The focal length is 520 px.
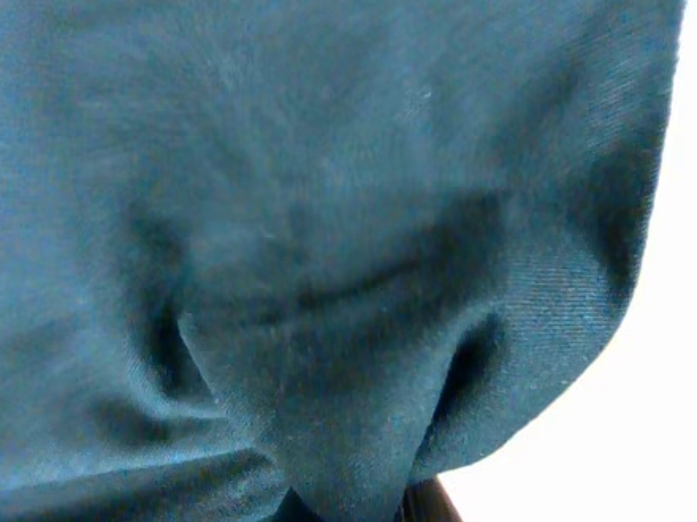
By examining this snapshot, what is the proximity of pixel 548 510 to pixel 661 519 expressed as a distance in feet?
0.12

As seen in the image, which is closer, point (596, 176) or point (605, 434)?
point (596, 176)

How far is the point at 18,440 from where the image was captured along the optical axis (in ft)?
0.42

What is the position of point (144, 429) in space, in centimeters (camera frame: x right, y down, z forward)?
(-4.7, 4.0, 12.2)

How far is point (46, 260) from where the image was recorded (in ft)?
0.36

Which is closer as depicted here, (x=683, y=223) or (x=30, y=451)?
(x=683, y=223)

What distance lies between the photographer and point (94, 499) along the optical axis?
0.447 ft

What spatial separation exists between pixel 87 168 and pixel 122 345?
0.124ft

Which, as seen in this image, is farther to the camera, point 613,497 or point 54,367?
point 613,497

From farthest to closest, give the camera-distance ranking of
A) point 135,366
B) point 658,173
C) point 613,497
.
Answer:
point 613,497 > point 135,366 > point 658,173

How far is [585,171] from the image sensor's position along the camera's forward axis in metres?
0.09

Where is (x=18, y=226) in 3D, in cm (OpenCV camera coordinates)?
(-6.8, -0.7, 10.9)

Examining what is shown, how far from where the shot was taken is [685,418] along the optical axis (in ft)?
0.40

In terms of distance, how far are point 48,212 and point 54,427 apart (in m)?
0.05

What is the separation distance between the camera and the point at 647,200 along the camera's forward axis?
9.4 centimetres

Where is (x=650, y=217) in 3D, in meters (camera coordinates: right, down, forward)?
(0.058, -0.008, 0.095)

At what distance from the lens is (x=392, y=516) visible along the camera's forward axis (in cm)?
6.2

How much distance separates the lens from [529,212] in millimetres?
92

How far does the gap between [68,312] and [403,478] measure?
8.2 cm

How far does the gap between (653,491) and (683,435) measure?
0.02 meters

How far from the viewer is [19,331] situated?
4.61 inches

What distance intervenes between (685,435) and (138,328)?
0.14 metres

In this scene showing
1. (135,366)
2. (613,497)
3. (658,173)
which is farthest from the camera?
(613,497)
